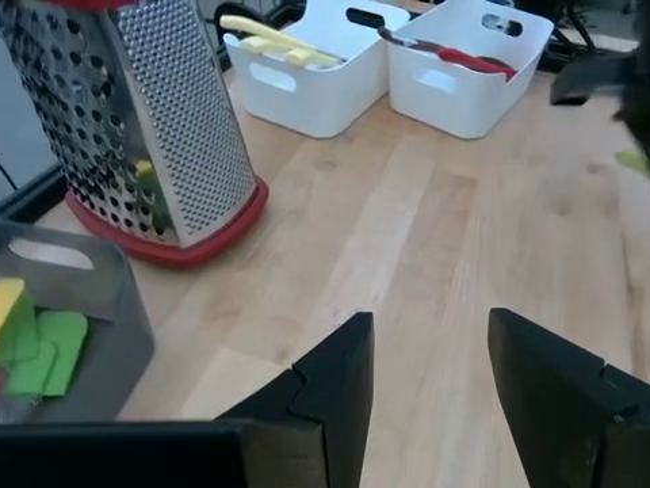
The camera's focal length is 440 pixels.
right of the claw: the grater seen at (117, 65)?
no
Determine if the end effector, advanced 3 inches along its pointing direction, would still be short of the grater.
yes
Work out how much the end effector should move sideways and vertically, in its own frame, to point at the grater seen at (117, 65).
left: 6.2 inches / up: 2.7 inches
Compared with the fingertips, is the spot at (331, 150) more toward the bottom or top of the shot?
top
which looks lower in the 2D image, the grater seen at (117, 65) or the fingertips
the fingertips
